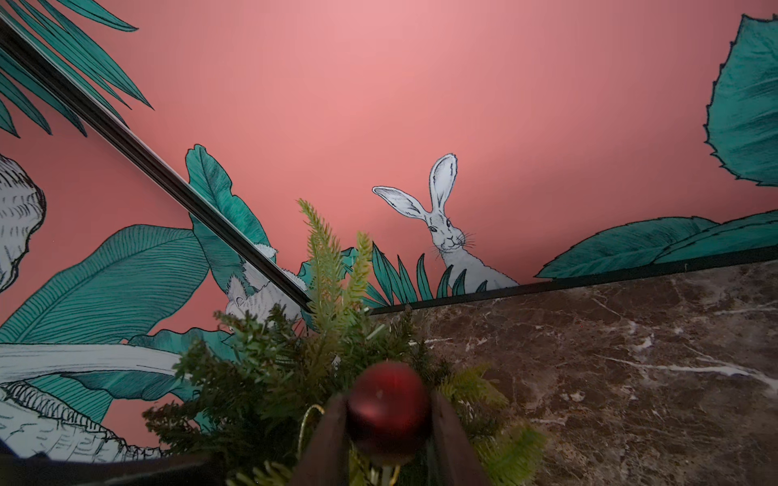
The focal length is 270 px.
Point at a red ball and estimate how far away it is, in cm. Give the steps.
Pixel: (387, 406)
Edges: (347, 413), (430, 413)
Size in pixels = 430 - 347 = 83 px
True size ≈ 2.4 cm
Depth = focal length × true size / size in pixels = 270 × 2.4 / 83 = 7.8 cm
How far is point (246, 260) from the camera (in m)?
0.759
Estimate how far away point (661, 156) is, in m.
0.325
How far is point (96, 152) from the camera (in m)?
0.571
